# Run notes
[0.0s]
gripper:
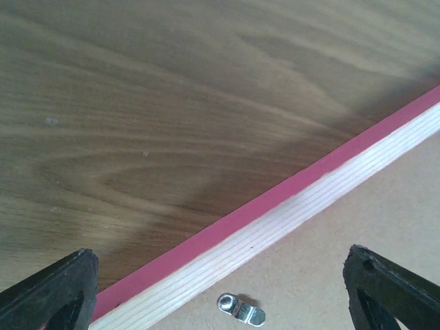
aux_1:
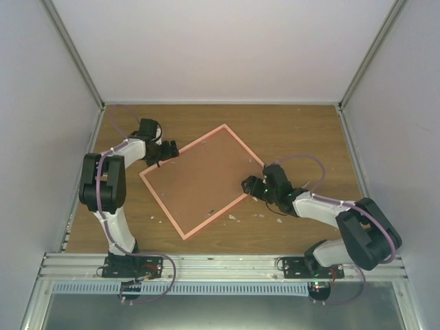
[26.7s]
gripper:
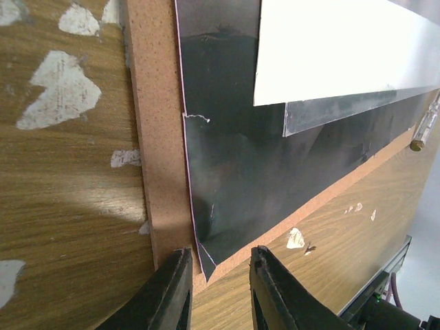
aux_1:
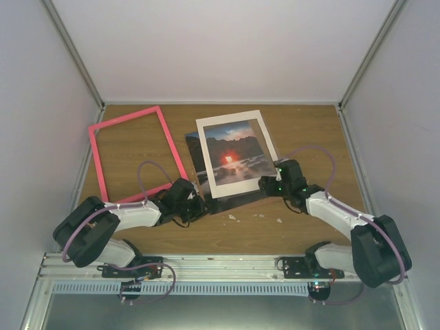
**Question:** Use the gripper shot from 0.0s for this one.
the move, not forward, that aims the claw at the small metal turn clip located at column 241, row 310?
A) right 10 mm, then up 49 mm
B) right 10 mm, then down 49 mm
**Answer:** B

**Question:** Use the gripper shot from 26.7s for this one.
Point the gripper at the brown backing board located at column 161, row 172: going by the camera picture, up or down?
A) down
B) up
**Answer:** B

